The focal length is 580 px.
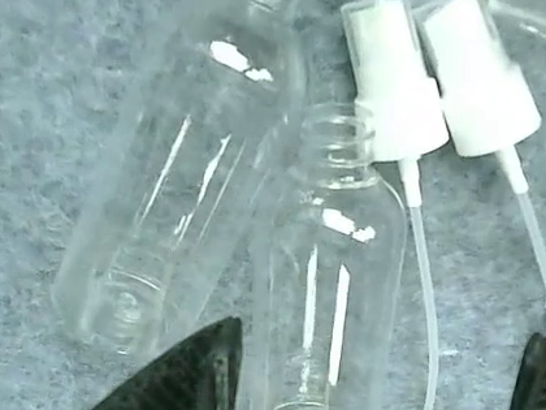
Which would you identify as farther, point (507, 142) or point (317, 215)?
point (317, 215)

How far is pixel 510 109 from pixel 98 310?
142mm

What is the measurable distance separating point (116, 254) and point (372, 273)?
83 millimetres

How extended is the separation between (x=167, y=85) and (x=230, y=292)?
6.9 cm

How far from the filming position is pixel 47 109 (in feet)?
0.58

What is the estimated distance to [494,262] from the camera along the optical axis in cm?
18.4

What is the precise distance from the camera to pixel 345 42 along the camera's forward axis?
0.539ft

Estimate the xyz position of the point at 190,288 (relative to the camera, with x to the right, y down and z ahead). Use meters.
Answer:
(-0.027, 0.027, 0.193)

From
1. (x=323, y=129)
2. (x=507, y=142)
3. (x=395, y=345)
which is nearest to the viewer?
(x=507, y=142)

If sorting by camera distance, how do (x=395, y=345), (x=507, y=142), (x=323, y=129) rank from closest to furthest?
(x=507, y=142)
(x=323, y=129)
(x=395, y=345)

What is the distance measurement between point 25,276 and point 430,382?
0.14 m

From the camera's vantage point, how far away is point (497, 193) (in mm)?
176

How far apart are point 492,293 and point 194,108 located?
0.364 feet

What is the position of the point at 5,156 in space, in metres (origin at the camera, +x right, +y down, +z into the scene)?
(-0.081, -0.014, 0.182)

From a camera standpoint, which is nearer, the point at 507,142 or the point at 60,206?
the point at 507,142

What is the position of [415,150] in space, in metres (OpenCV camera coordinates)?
(0.037, -0.014, 0.153)

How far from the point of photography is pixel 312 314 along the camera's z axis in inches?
7.64

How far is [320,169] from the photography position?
6.96 inches

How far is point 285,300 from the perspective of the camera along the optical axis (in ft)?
0.63

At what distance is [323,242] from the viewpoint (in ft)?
0.61

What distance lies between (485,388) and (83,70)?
0.545 feet

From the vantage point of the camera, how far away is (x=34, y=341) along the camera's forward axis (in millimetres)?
203
